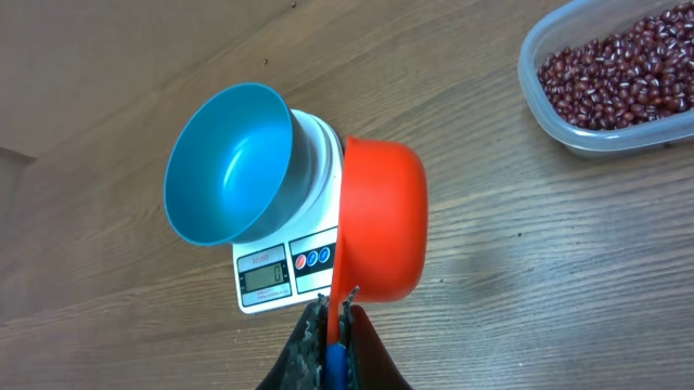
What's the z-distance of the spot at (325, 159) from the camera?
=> about 0.364 m
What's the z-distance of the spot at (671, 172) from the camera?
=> about 0.255 m
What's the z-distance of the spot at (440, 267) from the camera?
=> about 0.314 m
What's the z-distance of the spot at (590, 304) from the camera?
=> about 0.255 m
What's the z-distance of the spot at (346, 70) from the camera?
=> about 0.438 m
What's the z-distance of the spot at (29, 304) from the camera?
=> about 0.635 m
